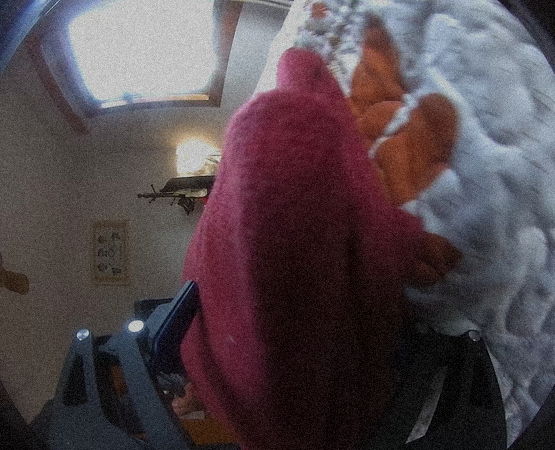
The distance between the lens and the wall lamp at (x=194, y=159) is two hundred seventy-nine centimetres.
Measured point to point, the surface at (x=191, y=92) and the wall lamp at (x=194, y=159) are one hundred twelve centimetres apart.
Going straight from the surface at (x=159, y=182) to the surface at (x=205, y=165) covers seventy-three centimetres.
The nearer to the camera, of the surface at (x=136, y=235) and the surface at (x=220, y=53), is the surface at (x=220, y=53).
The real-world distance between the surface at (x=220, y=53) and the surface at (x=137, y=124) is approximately one hundred forty-one centimetres.
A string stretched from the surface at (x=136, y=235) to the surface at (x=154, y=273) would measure fifty-six centimetres.
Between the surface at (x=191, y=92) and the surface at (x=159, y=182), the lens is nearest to the surface at (x=191, y=92).
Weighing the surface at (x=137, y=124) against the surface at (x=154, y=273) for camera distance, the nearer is the surface at (x=137, y=124).
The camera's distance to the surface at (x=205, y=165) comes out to two hundred eighty-five centimetres.
